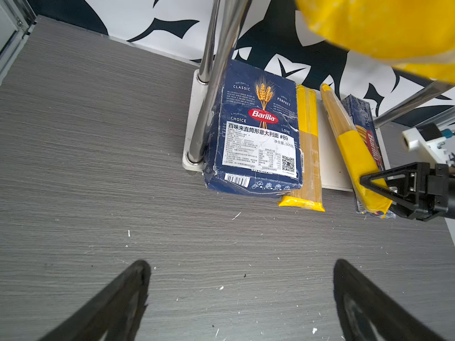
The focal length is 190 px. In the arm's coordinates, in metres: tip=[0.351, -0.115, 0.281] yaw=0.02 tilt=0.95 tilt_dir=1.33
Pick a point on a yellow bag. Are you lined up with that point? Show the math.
Yellow bag: at (307, 147)
Going straight down, the gripper lands at: (185, 263)
Error right in the picture ≈ 0.200 m
Error up in the picture ≈ 0.188 m
Picture right, in the arm's axes = (cos(yaw), sin(yaw)) = (cos(0.02), sin(0.02)) = (1.000, 0.020)
Picture up, in the arm's axes = (-sin(yaw), cos(yaw)) = (-0.020, 1.000)
Move = error right × picture right + error up × picture up = 0.200 × (1.000, 0.020) + 0.188 × (-0.020, 1.000) = (0.196, 0.192) m
New position = tip + move = (0.351, -0.115) + (0.196, 0.192) = (0.547, 0.077) m
Distance to move = √(0.196² + 0.192²) = 0.274 m
Lined up (within 0.02 m)? 0.274 ≥ 0.02, so no
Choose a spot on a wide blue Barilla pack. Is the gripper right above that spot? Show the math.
Wide blue Barilla pack: at (257, 127)
Going straight down, the gripper lands at: (185, 263)
Error right in the picture ≈ 0.077 m
Error up in the picture ≈ 0.180 m
Picture right, in the arm's axes = (cos(yaw), sin(yaw)) = (cos(0.02), sin(0.02)) = (1.000, 0.020)
Picture up, in the arm's axes = (-sin(yaw), cos(yaw)) = (-0.020, 1.000)
Move = error right × picture right + error up × picture up = 0.077 × (1.000, 0.020) + 0.180 × (-0.020, 1.000) = (0.073, 0.182) m
New position = tip + move = (0.351, -0.115) + (0.073, 0.182) = (0.424, 0.067) m
Distance to move = √(0.073² + 0.182²) = 0.196 m
Lined up (within 0.02 m)? 0.196 ≥ 0.02, so no
